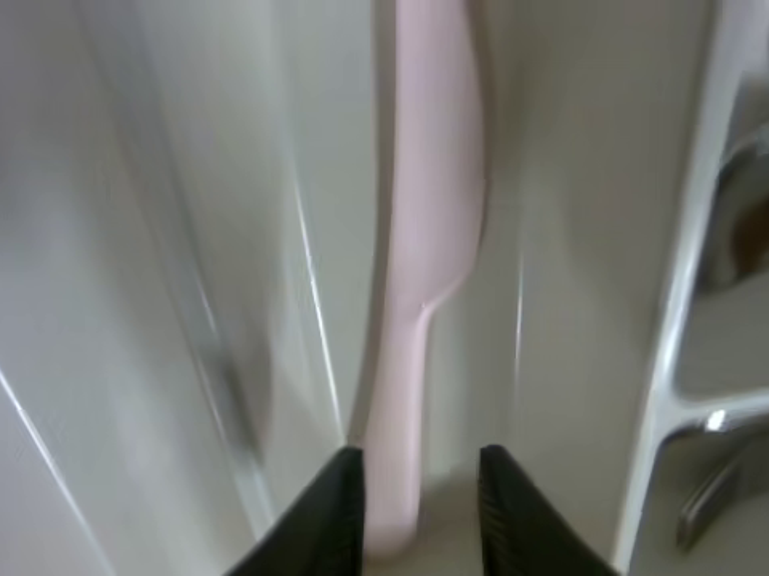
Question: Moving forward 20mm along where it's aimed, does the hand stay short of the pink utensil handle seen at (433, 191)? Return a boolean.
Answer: true

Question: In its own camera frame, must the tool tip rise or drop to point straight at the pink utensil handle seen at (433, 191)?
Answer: up

